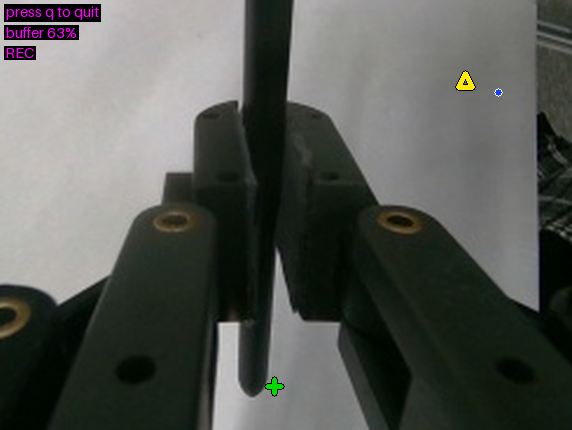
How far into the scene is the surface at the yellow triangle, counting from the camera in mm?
243
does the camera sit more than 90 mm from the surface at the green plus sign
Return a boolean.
True
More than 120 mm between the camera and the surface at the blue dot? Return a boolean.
True
